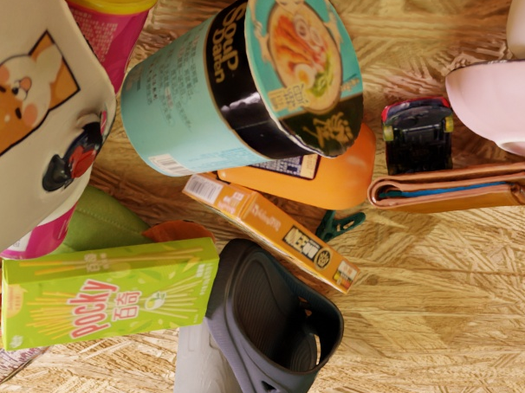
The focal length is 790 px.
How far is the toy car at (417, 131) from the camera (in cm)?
55.9
